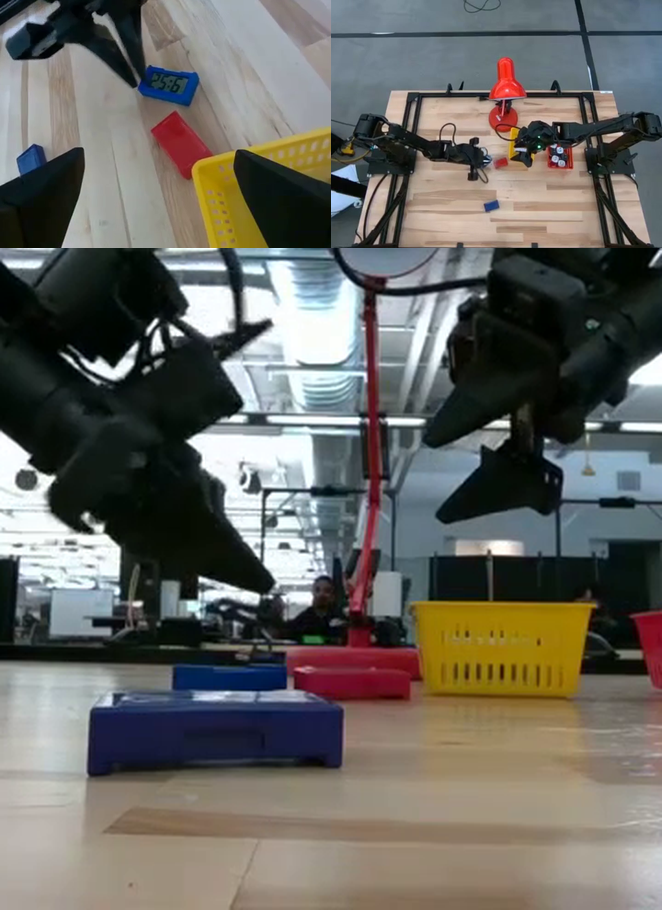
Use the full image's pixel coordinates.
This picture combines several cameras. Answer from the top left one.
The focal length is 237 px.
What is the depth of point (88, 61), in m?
0.36
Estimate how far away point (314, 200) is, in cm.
6.4
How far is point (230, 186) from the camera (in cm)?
20.6
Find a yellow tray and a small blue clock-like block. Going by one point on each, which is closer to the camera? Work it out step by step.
Yellow tray: pixel (283, 157), depth ≈ 17.1 cm
Small blue clock-like block: pixel (169, 84), depth ≈ 26.6 cm
Comparison: 17.1 < 26.6
Closer to the camera: yellow tray
